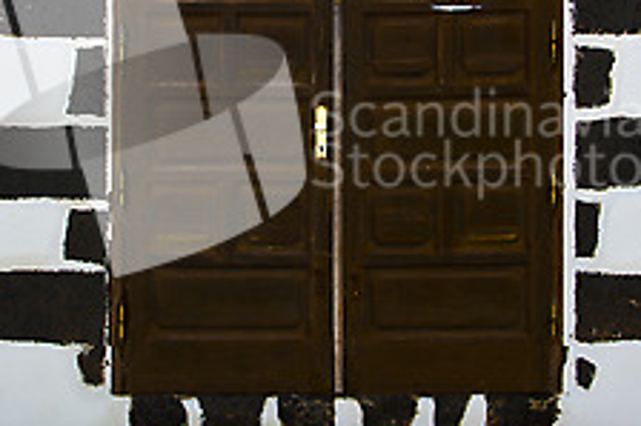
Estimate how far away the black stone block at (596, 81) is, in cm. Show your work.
Edges: (596, 47), (590, 108)
Physical size ≈ 17.2 cm
Size in the image = √((596 - 590)² + (108 - 47)²) = 61 px
Focal length ≈ 1200 px
Depth = focal length · physical size / size in the image = 1200 · 17.2 / 61 = 338.4 cm
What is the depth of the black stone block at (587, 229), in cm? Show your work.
Edges: (587, 202), (585, 258)
Physical size ≈ 15.8 cm
Size in the image = √((587 - 585)² + (258 - 202)²) = 56 px
Depth = focal length · physical size / size in the image = 1200 · 15.8 / 56 = 338.6 cm
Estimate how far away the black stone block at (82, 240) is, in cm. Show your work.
Edges: (86, 210), (87, 263)
Physical size ≈ 14.9 cm
Size in the image = √((87 - 86)² + (263 - 210)²) = 53 px
Depth = focal length · physical size / size in the image = 1200 · 14.9 / 53 = 337.4 cm
